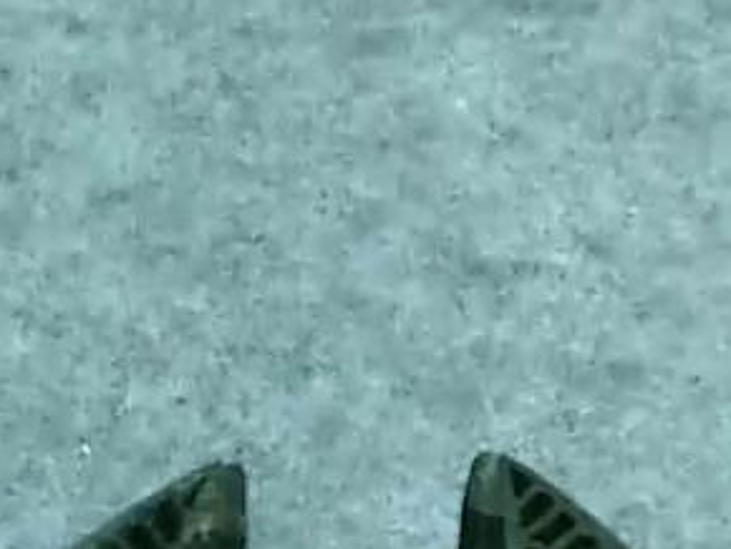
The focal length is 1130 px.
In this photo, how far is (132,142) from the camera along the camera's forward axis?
0.608ft

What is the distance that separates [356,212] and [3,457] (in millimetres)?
66

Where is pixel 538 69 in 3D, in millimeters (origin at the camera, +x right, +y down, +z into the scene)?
(29, -34, 191)

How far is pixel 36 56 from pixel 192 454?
73 mm

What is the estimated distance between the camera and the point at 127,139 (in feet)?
0.608

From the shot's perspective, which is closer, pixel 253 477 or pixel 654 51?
pixel 253 477

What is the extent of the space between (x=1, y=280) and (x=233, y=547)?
0.082 m

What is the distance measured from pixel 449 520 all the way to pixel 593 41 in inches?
3.32

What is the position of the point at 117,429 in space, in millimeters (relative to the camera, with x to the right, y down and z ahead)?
(-37, 23, 169)

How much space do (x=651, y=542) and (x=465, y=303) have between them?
0.146 feet

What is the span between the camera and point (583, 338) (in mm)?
175

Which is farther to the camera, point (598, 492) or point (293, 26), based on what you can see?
point (293, 26)

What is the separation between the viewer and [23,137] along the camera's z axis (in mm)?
185

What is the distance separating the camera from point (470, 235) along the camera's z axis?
0.593 ft

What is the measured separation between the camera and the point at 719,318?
0.177 metres

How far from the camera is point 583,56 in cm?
19.2

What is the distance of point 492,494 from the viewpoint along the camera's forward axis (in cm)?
11.6

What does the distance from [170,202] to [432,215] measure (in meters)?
0.042

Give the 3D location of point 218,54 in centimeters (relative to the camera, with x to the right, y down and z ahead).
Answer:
(-2.5, -3.7, 19.1)

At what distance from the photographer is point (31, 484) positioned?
0.546 feet
